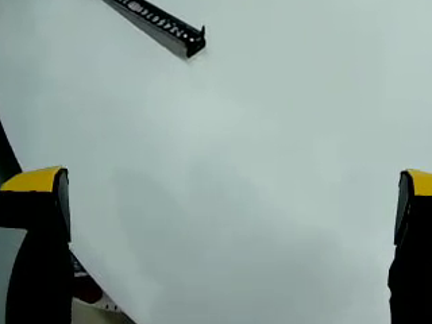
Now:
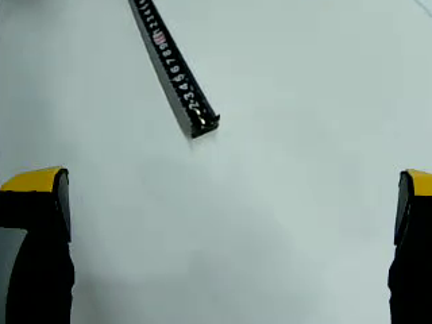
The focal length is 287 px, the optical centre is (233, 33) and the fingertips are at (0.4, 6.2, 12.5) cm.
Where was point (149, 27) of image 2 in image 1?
[123, 3]
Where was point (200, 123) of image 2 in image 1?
[192, 43]
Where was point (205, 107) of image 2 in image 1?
[192, 31]
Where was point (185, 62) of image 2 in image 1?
[164, 11]
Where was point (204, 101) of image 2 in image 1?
[189, 27]
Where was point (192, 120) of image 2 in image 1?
[184, 43]
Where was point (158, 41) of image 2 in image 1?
[134, 8]
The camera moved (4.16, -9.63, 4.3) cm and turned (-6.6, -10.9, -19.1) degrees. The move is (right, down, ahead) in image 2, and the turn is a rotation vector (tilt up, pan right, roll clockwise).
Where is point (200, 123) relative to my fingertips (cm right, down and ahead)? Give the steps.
Match in image 1: (192, 43)
Lens distortion: small
With the camera's turn undone = (192, 43) rotated by (6.6, 10.9, 19.1) degrees = (250, 6)
Parallax in y = 6 - 123 = -117 px
Pixels from centre = 6 - 33 = -27 px
Depth = (focal length · move down - pixels from centre · move ahead) / parallax = (287 · (-9.63) - (-27) · 4.3) / (-117) = (-2763.81 - (-116.1)) / (-117) = -2647.71 / (-117) = 22.6 cm
Right of the camera ≈ -2.7 cm
Down from the camera ≈ 7.4 cm
From the fingertips = (right, down, depth) - fingertips = (-2.7, 7.4, 22.6) - (0.4, 6.2, 12.5) = (-3.1, 1.2, 10.1) cm
Would closing now pinch that exact spot? no
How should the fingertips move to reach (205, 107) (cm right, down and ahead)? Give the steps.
Match in image 1: (192, 31)
Lens distortion: small
With the camera's turn undone = (192, 31) rotated by (6.6, 10.9, 19.1) degrees = (254, -6)
Parallax in y = -6 - 107 = -113 px
Pixels from centre = -6 - 33 = -39 px
Depth = (focal length · move down - pixels from centre · move ahead) / parallax = (287 · (-9.63) - (-39) · 4.3) / (-113) = (-2763.81 - (-167.7)) / (-113) = -2596.11 / (-113) = 23.0 cm
Right of the camera ≈ -2.2 cm
Down from the camera ≈ 6.1 cm
From the fingertips = (right, down, depth) - fingertips = (-2.2, 6.1, 23.0) - (0.4, 6.2, 12.5) = (-2.6, -0.1, 10.5) cm
Would closing now pinch that exact spot? no
